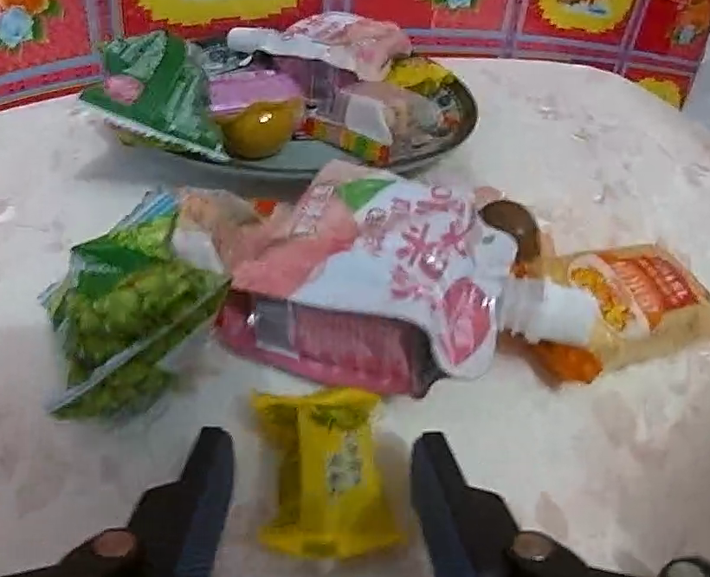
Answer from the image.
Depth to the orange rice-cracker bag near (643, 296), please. 15.7 cm.
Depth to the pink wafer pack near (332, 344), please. 13.4 cm.
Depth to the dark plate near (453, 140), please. 21.6 cm.
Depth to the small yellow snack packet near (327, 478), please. 11.1 cm.
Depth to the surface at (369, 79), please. 23.7 cm.
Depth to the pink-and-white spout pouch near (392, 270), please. 12.8 cm.
